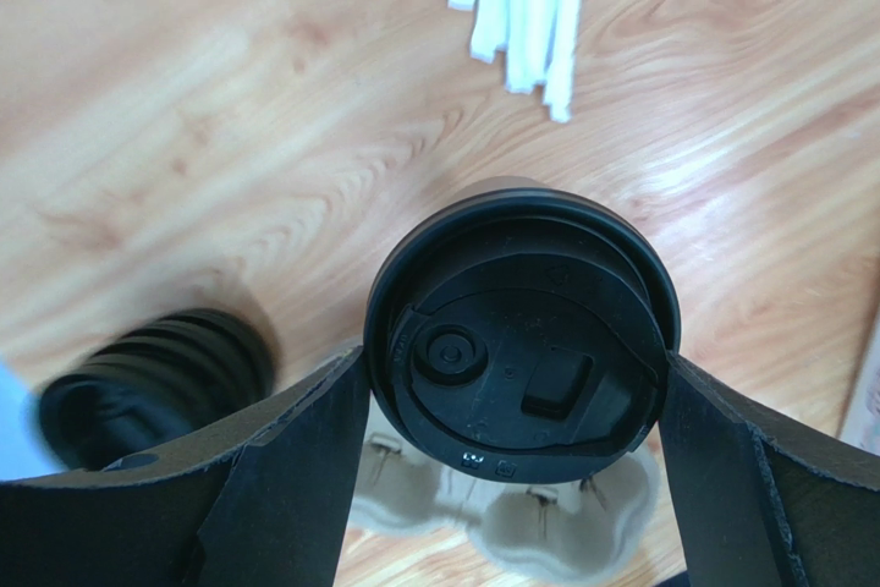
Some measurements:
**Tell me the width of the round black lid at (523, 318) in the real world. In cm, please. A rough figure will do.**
8 centimeters

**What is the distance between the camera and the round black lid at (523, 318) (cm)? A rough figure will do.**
13 centimeters

